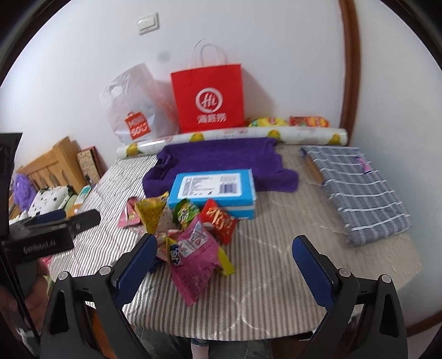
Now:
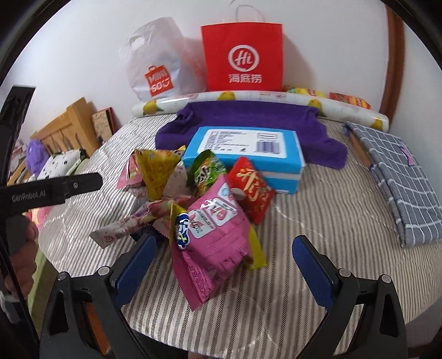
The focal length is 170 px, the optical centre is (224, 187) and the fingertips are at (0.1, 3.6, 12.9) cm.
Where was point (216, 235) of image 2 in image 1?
[196, 254]
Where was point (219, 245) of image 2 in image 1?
[198, 260]
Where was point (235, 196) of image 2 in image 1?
[207, 228]
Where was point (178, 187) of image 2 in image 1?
[166, 224]
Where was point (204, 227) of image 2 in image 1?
[188, 250]
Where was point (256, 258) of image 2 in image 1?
[225, 267]
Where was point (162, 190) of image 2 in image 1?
[156, 227]
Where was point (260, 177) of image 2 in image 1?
[224, 212]
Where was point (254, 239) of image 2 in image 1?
[222, 255]
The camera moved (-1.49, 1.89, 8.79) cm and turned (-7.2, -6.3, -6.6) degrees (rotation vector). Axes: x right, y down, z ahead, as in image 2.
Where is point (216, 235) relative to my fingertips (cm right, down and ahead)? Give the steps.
Match in image 1: (196, 254)
Lens distortion: small
Corrected for the turn = (196, 254) rotated by (7.2, 6.3, 6.6) degrees = (210, 227)
Disparity in y = 227 − 235 = -8 px, too small to triangulate
Depth by eye ≈ 12.6 cm
Right of the camera = (x − centre x) × depth / focal length = (216 − 224) × 12.6 / 170 = -0.6 cm
Down from the camera = (y − centre y) × depth / focal length = (235 − 187) × 12.6 / 170 = 3.6 cm
Offset = (right, down, depth) − fingertips = (-0.6, 3.6, 12.6) − (0.1, 3.6, 12.9) = (-0.7, 0.0, -0.3) cm
Would the fingertips close on that exact spot? yes
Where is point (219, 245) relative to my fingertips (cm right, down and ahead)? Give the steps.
Match in image 1: (198, 260)
Lens distortion: too large to triangulate
Depth by eye ≈ 12.5 cm
Right of the camera = (x − centre x) × depth / focal length = (219 − 224) × 12.5 / 170 = -0.4 cm
Down from the camera = (y − centre y) × depth / focal length = (245 − 187) × 12.5 / 170 = 4.3 cm
Offset = (right, down, depth) − fingertips = (-0.4, 4.3, 12.5) − (0.1, 3.6, 12.9) = (-0.5, 0.7, -0.4) cm
Would the fingertips close on that exact spot? yes
